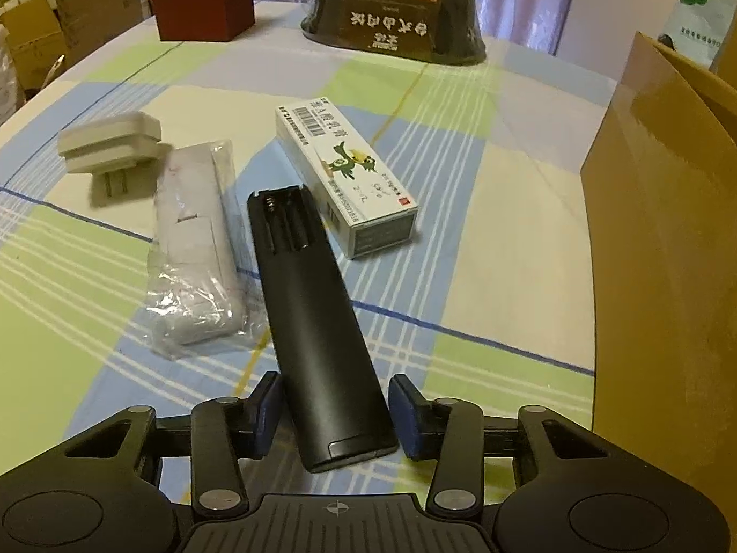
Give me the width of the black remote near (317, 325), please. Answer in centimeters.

3.9 cm

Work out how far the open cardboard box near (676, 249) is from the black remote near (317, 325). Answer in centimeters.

15.9 cm

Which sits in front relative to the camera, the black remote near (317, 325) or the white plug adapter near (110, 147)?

the black remote

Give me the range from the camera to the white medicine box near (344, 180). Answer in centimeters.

20.8 cm

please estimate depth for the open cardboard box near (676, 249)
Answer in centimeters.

11.7 cm

